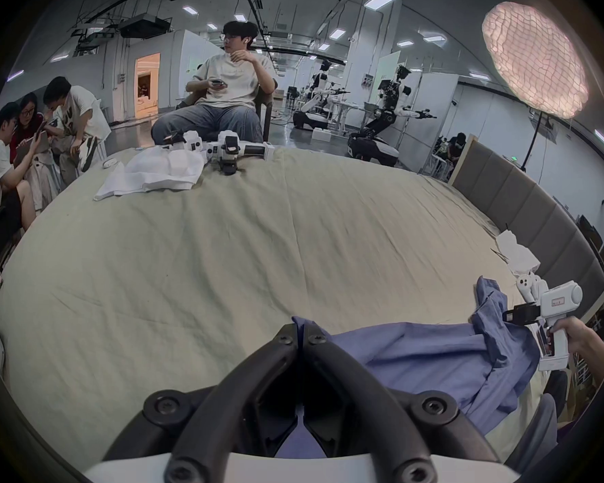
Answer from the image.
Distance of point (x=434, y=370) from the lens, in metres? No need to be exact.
Looks like 0.18m.

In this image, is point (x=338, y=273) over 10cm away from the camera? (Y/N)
Y

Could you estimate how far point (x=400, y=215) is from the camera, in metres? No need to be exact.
0.50m or so.

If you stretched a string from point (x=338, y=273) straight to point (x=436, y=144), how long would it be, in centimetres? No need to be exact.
291cm or so.

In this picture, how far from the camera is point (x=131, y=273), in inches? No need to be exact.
It's roughly 9in from the lens.

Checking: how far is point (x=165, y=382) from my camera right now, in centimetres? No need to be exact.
Point (x=165, y=382) sits about 14cm away.

